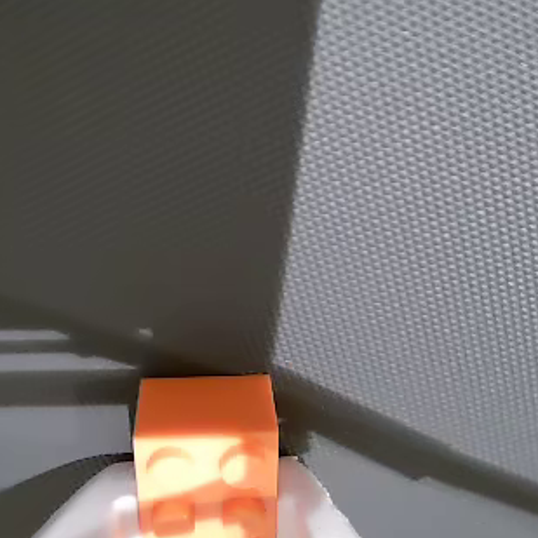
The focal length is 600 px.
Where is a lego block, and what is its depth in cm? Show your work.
Pixel: (204, 519)
Edge pixels: (138, 505), (276, 500)
Size in the image = √((276 − 138)² + (505 − 500)²) = 138 px
Real size ≈ 1.9 cm
Depth = focal length × real size ÷ size in the image = 600 × 1.9 ÷ 138 = 8.3 cm
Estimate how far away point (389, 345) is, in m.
0.086
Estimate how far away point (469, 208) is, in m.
0.078
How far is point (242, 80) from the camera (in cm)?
7.4
